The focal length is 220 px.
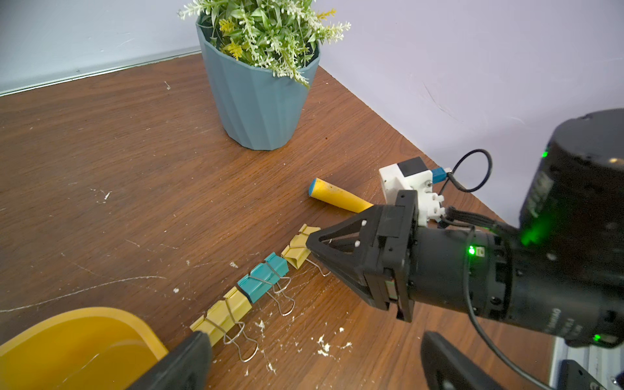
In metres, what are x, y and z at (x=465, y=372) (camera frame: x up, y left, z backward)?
(-0.047, -0.047, -0.068)

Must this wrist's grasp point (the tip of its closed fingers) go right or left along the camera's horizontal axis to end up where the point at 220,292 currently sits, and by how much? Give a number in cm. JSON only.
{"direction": "left", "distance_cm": 9.5}

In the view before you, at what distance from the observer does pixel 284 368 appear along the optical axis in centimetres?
20.9

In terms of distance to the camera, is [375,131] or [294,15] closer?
[294,15]

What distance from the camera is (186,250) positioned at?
0.237 metres

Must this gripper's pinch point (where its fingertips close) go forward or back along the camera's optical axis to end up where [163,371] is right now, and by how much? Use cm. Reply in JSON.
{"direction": "back", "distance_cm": 2.6}

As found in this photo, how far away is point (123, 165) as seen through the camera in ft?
0.867

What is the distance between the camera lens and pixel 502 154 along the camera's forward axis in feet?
1.256

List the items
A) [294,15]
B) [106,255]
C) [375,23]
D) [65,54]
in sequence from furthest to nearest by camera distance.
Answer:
[375,23] → [65,54] → [106,255] → [294,15]

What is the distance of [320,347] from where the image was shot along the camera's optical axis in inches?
8.88

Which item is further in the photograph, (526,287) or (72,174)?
(72,174)

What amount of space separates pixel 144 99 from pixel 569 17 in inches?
22.38

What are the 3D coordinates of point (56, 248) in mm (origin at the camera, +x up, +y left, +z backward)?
(-32, 247, -210)

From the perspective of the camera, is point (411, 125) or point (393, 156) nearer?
point (393, 156)

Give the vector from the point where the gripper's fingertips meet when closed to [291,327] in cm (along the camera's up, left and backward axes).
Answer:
(-6.1, 2.2, -13.2)

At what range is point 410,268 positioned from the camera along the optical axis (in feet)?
0.522

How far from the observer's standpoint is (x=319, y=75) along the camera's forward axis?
0.456 m

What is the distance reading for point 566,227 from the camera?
10.1 cm

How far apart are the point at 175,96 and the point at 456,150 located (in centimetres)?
50.3

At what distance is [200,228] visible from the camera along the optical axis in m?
0.251

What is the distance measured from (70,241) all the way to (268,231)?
0.633 ft

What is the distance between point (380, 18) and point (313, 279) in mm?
461

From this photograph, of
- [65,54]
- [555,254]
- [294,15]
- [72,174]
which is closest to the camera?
[555,254]

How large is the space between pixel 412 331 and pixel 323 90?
0.410 meters

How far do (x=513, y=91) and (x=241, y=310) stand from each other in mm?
478

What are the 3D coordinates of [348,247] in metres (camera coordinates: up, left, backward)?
(-0.034, -0.037, -0.223)

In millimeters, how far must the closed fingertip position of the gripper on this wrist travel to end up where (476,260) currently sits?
120
